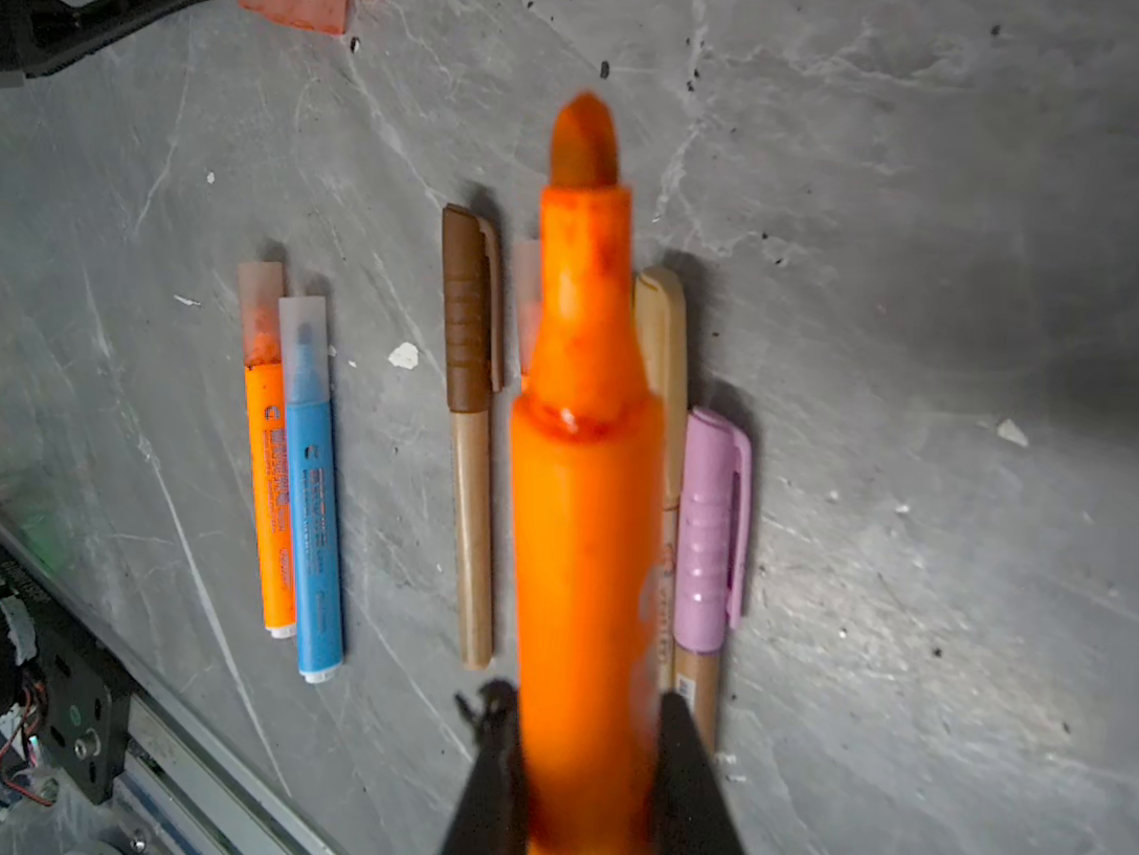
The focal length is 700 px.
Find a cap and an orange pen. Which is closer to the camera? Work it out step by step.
Cap: at (304, 310), depth ≈ 25.0 cm
Orange pen: at (589, 415), depth ≈ 6.1 cm
Comparison: 6.1 < 25.0
Closer to the camera: orange pen
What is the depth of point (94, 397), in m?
0.343
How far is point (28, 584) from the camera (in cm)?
38.6
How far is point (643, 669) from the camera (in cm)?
6.7
